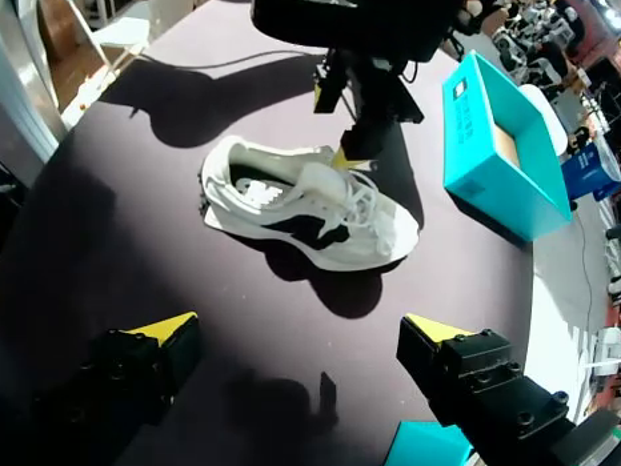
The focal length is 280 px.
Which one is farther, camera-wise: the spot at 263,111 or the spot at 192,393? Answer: spot at 263,111
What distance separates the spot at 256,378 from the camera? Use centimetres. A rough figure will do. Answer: 30
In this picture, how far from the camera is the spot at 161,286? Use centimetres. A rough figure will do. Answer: 30
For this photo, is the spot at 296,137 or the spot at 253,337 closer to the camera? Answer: spot at 253,337
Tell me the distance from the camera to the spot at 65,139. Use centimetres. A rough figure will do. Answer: 30
